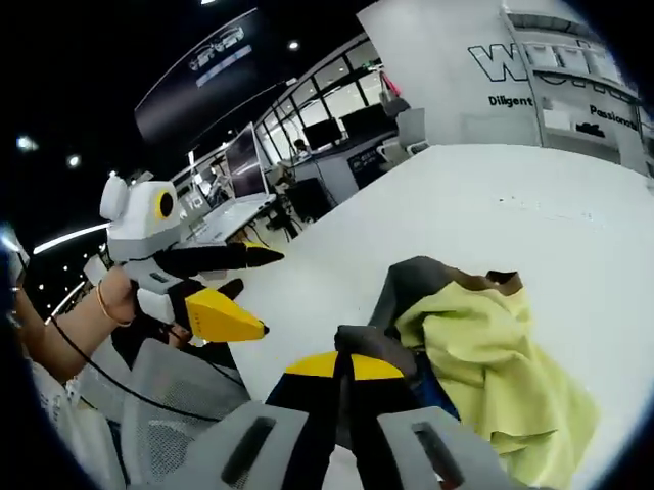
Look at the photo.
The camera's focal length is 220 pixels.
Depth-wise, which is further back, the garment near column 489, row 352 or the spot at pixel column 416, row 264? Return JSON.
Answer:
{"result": "spot at pixel column 416, row 264"}
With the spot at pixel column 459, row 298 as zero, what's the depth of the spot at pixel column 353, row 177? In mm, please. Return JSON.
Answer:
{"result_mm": 1966}
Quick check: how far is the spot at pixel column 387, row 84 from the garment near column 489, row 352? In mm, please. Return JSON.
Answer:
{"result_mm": 2776}
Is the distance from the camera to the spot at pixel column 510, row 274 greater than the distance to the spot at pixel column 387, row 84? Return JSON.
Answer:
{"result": false}
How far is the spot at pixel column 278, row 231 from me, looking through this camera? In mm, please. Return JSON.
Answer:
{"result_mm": 3303}
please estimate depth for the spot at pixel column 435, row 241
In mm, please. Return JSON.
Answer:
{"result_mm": 364}
